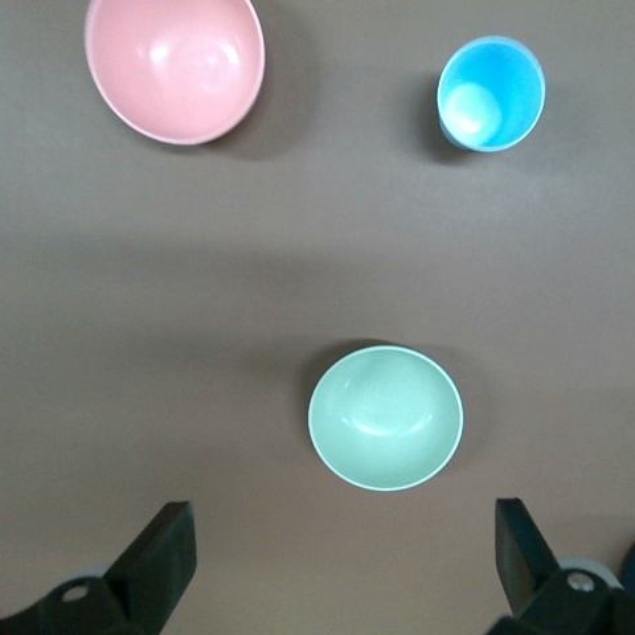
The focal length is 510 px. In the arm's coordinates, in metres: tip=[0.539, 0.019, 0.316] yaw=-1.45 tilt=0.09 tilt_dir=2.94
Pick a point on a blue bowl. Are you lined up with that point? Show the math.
Blue bowl: at (490, 95)
Spot straight below the gripper: (375, 313)
Offset right in the picture ≈ 0.102 m
Offset up in the picture ≈ 0.189 m
Picture right, in the arm's axes = (cos(yaw), sin(yaw)) = (cos(-1.45), sin(-1.45)) = (0.121, -0.993)
Picture up, in the arm's axes = (-sin(yaw), cos(yaw)) = (0.993, 0.121)
Move = offset right × picture right + offset up × picture up = 0.102 × (0.121, -0.993) + 0.189 × (0.993, 0.121) = (0.200, -0.078) m
New position = tip + move = (0.539, 0.019) + (0.200, -0.078) = (0.739, -0.059) m
Length of the move = √(0.200² + (-0.078)²) = 0.215 m
Lined up (within 0.02 m)? 0.215 ≥ 0.02, so no
